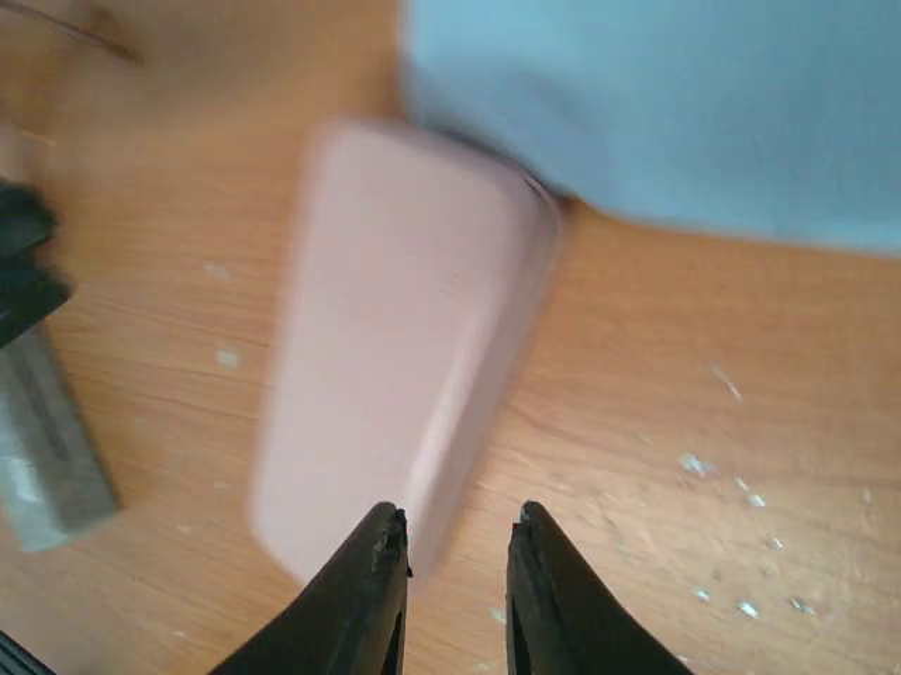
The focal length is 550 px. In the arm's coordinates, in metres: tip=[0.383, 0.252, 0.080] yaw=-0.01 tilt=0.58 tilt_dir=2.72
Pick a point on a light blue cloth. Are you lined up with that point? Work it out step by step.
Light blue cloth: pixel (711, 116)
Where the gripper would land: (596, 386)
Gap right in the image: about 0.024 m
Gap up in the image: about 0.072 m
Image right, in the arm's axes = (cos(yaw), sin(yaw)) = (cos(-0.01), sin(-0.01)) = (1.000, -0.010)
Image up, in the arm's axes = (-sin(yaw), cos(yaw)) = (0.010, 1.000)
Move = gap right * image right + gap up * image up = 0.024 * (1.000, -0.010) + 0.072 * (0.010, 1.000) = (0.025, 0.072) m
Target = tip + move = (0.383, 0.252) + (0.025, 0.072) = (0.408, 0.324) m
Distance to move = sqrt(0.025^2 + 0.072^2) = 0.076 m
Lined up (within 0.02 m)? 0.076 >= 0.02, so no
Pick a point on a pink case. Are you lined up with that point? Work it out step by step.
Pink case: pixel (424, 256)
Where the gripper would land: (596, 386)
Gap right in the image: about -0.035 m
Gap up in the image: about 0.040 m
Image right, in the arm's axes = (cos(yaw), sin(yaw)) = (cos(-0.01), sin(-0.01)) = (1.000, -0.010)
Image up, in the arm's axes = (-sin(yaw), cos(yaw)) = (0.010, 1.000)
Move = gap right * image right + gap up * image up = -0.035 * (1.000, -0.010) + 0.040 * (0.010, 1.000) = (-0.035, 0.040) m
Target = tip + move = (0.383, 0.252) + (-0.035, 0.040) = (0.348, 0.292) m
Distance to move = sqrt((-0.035)^2 + 0.040^2) = 0.053 m
Lined up (within 0.02 m)? 0.053 >= 0.02, so no
